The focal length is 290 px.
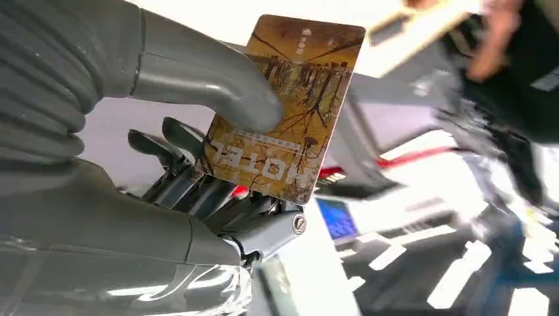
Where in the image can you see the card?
(287, 108)

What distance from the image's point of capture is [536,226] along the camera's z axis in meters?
1.547

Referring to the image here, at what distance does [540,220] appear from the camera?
4.972ft

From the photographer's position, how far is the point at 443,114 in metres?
1.849
